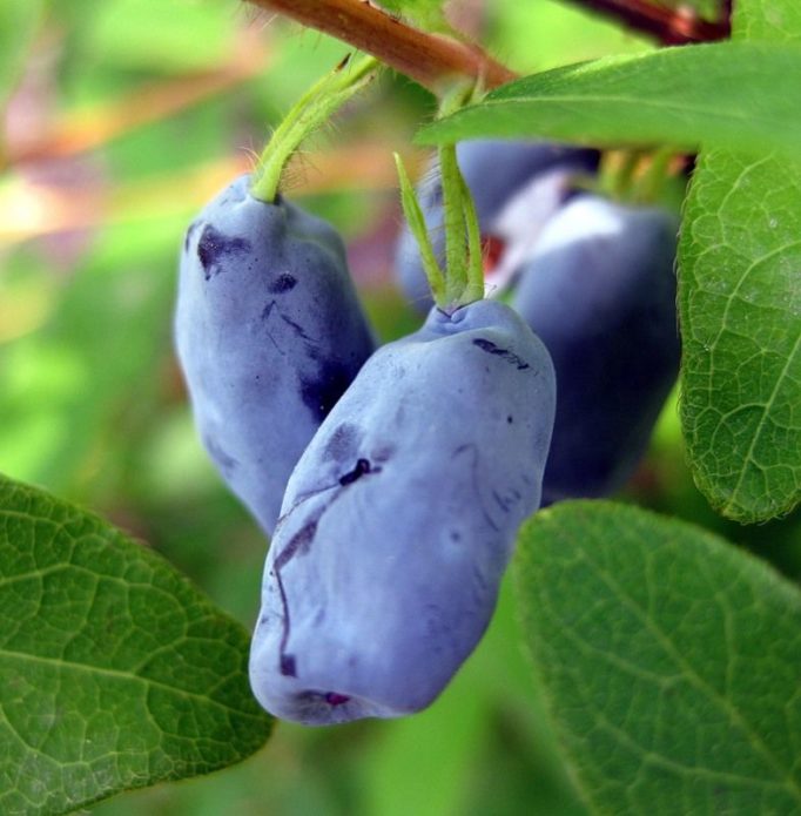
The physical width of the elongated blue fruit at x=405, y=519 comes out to 0.009 m.
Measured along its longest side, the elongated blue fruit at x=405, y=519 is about 0.018 m.
